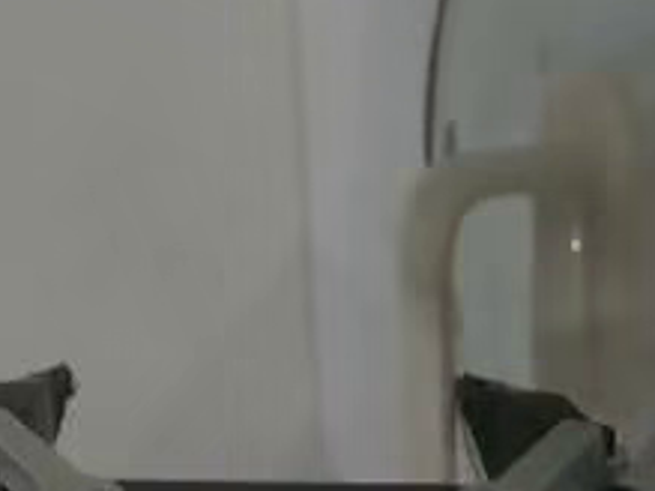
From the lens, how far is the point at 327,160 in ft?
1.664

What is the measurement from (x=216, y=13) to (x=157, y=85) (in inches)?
1.95

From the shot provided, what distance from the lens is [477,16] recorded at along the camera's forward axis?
31.8 centimetres

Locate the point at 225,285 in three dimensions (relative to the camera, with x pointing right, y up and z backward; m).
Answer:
(-0.059, -0.022, -0.560)

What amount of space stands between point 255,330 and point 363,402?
0.287ft

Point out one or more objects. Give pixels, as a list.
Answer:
- cream-white handle [560,208]

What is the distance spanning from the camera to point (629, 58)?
24.6cm

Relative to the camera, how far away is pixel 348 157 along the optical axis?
47.3 centimetres

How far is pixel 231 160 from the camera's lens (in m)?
0.538

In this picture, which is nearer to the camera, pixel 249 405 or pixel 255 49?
pixel 255 49

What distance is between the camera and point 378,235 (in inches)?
17.66

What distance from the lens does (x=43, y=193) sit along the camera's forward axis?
1.681ft

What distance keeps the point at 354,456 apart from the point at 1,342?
201 mm

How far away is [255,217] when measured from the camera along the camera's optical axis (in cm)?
55.2

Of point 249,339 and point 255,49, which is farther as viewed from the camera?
point 249,339

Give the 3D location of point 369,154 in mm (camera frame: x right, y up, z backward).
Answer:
(18, 41, -444)

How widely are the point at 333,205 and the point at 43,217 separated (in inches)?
6.09
